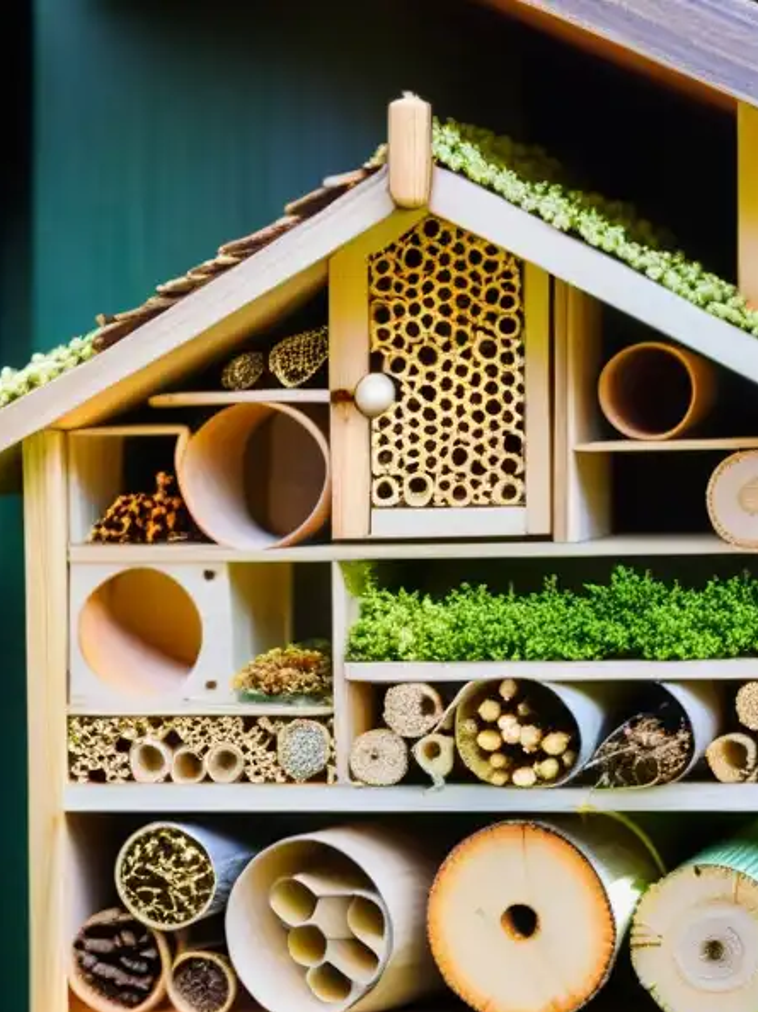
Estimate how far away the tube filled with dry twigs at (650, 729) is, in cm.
143.0
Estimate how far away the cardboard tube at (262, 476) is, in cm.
150.8
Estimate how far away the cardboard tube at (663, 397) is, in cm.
147.3
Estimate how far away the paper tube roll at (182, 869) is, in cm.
146.1
